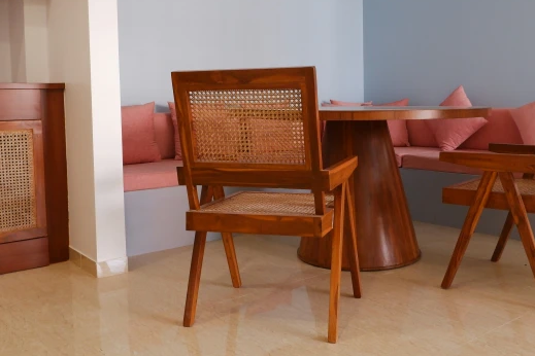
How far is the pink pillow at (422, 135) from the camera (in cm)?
455.1
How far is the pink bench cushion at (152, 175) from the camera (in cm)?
324.8
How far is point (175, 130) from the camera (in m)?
3.932
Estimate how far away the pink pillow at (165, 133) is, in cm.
393.6
